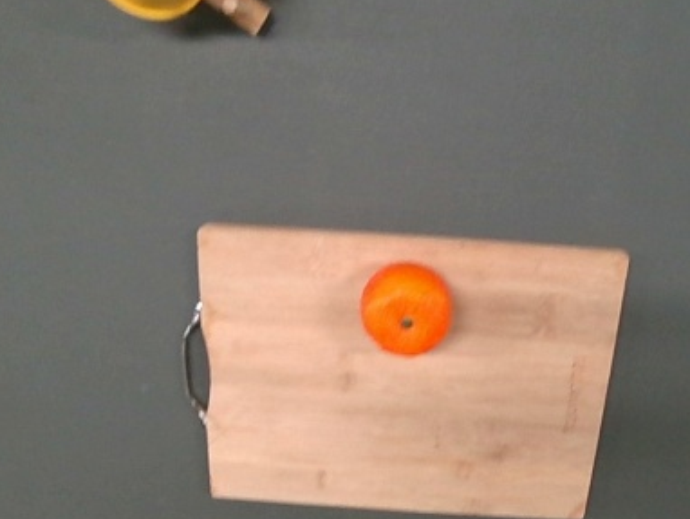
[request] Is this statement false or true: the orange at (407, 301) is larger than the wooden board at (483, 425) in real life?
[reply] false
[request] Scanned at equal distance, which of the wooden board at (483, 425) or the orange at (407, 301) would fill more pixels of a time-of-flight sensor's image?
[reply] the wooden board
